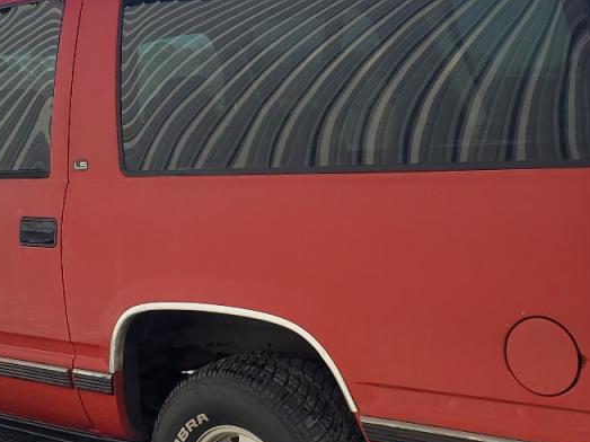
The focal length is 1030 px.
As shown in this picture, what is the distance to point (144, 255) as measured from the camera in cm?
318

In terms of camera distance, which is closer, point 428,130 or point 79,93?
point 428,130

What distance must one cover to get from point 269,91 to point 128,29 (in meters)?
0.68

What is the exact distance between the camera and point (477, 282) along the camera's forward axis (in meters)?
2.48

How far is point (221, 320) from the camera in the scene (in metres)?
3.21

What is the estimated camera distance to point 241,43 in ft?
10.0

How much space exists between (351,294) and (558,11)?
0.88 metres

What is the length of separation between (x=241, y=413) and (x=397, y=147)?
934mm

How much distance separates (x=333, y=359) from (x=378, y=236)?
38 centimetres

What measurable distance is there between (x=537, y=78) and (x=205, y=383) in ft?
4.45

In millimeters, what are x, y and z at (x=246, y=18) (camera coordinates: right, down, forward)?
(-143, -598, 3071)

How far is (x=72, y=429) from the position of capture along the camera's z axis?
146 inches

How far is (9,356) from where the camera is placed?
12.1ft

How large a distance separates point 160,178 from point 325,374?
2.60ft

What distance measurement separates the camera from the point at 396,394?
2676 mm

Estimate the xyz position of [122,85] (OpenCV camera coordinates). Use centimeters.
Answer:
(-56, -44, 337)

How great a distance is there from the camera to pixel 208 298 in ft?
9.93

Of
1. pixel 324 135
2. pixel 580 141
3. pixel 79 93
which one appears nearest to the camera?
pixel 580 141

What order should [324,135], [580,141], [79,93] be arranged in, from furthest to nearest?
1. [79,93]
2. [324,135]
3. [580,141]

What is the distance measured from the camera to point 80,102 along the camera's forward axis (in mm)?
3454

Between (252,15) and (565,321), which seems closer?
(565,321)

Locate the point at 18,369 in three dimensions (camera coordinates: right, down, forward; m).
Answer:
(-1.00, 0.54, 3.68)
